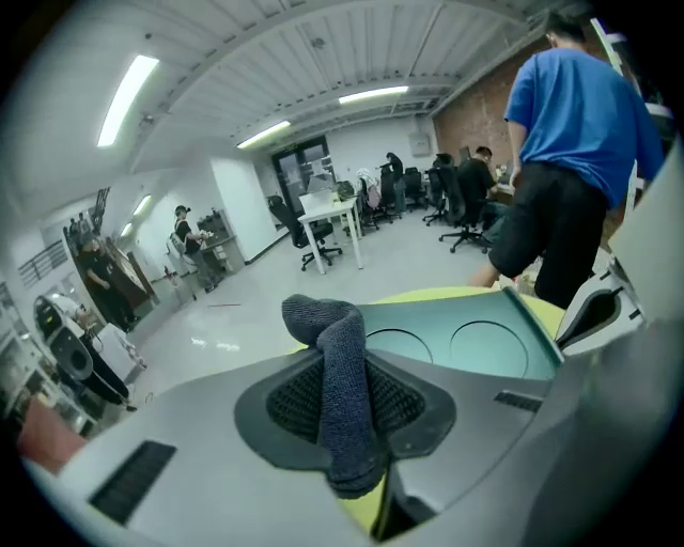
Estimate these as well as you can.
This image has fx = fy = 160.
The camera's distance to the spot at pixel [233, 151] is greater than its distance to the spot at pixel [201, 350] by 1.58 meters.
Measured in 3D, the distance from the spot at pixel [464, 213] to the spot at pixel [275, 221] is 4.75 meters.
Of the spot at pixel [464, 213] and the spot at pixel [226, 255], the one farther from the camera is the spot at pixel [226, 255].
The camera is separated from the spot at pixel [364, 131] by 3.85 meters.
